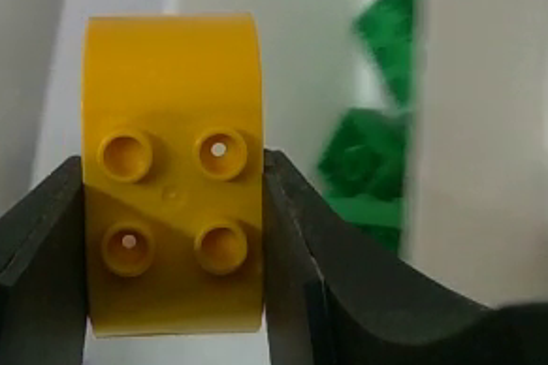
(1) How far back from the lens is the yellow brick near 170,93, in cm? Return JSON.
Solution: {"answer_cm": 13.0}
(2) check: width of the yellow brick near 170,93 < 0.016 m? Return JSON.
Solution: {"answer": false}
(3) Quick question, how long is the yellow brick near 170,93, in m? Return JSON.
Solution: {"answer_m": 0.056}
